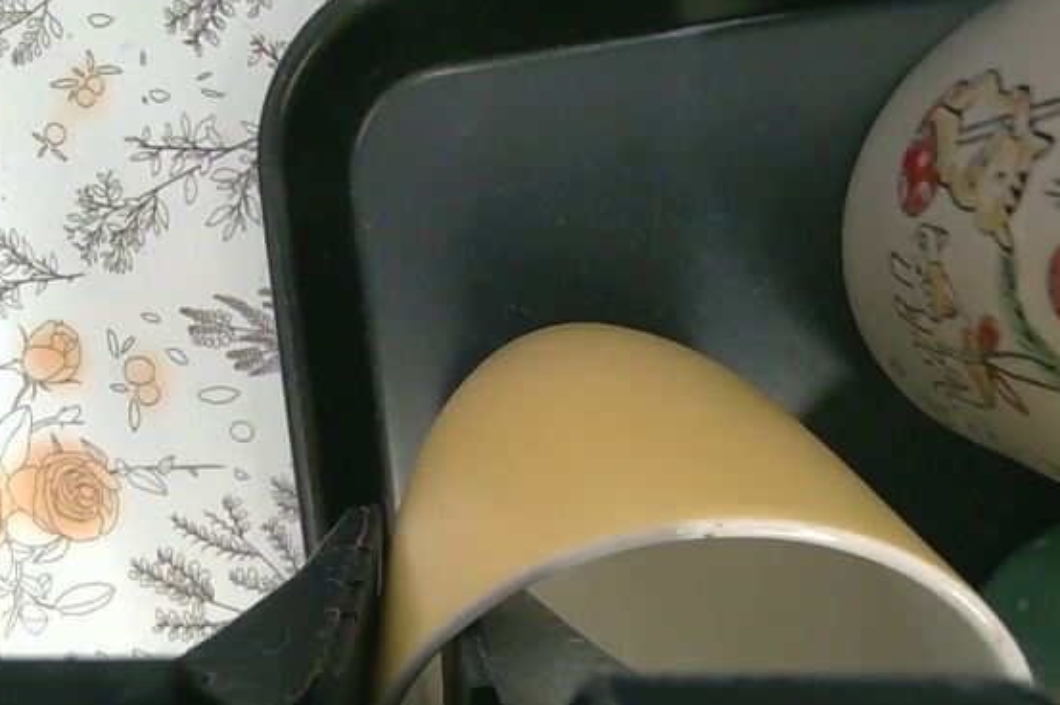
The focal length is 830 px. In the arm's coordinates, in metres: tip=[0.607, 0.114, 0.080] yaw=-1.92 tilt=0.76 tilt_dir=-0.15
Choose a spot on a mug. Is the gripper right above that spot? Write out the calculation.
Mug: at (1034, 205)
Going straight down, the gripper lands at: (454, 464)
Gap right in the image ~ 0.086 m
Gap up in the image ~ 0.051 m
Image right, in the arm's axes = (cos(yaw), sin(yaw)) = (cos(-1.92), sin(-1.92)) = (-0.342, -0.940)
Image up, in the arm's axes = (-sin(yaw), cos(yaw)) = (0.940, -0.342)
Move = gap right * image right + gap up * image up = 0.086 * (-0.342, -0.940) + 0.051 * (0.940, -0.342) = (0.019, -0.098) m
New position = tip + move = (0.607, 0.114) + (0.019, -0.098) = (0.626, 0.016) m
Distance to move = sqrt(0.019**2 + (-0.098)**2) = 0.100 m
Lined up (within 0.02 m)? 0.100 >= 0.02, so no
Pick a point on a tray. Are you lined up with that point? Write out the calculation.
Tray: at (566, 125)
Going straight down, the gripper lands at: (454, 464)
Gap right in the image ~ 0.026 m
Gap up in the image ~ 0.081 m
Image right, in the arm's axes = (cos(yaw), sin(yaw)) = (cos(-1.92), sin(-1.92)) = (-0.342, -0.940)
Image up, in the arm's axes = (-sin(yaw), cos(yaw)) = (0.940, -0.342)
Move = gap right * image right + gap up * image up = 0.026 * (-0.342, -0.940) + 0.081 * (0.940, -0.342) = (0.067, -0.052) m
New position = tip + move = (0.607, 0.114) + (0.067, -0.052) = (0.674, 0.062) m
Distance to move = sqrt(0.067**2 + (-0.052)**2) = 0.085 m
Lined up (within 0.02 m)? 0.085 >= 0.02, so no
